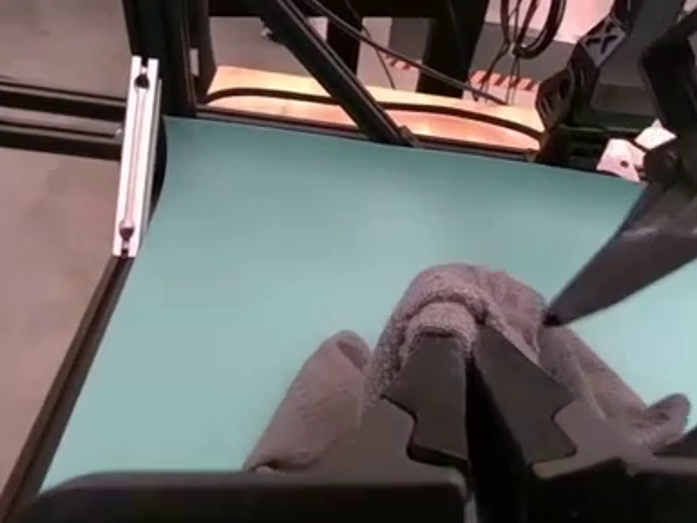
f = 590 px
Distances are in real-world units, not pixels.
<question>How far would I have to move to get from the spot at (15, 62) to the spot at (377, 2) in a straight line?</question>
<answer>160.9 cm</answer>
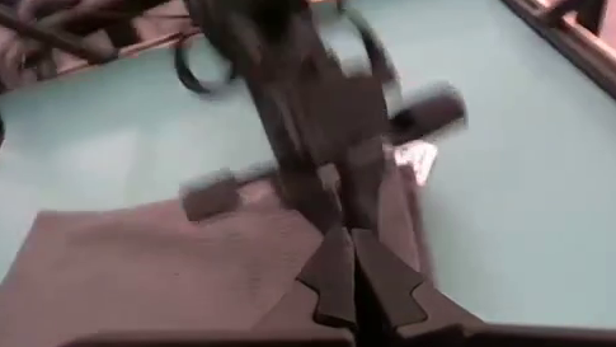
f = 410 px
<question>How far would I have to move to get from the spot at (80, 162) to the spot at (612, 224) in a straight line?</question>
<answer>55.2 cm</answer>
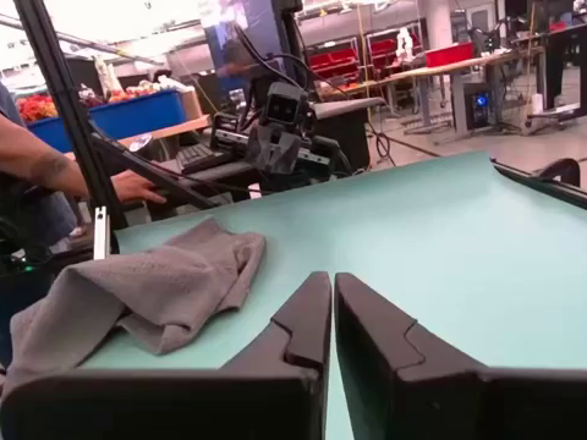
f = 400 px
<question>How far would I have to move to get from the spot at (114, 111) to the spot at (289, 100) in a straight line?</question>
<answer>127.9 cm</answer>
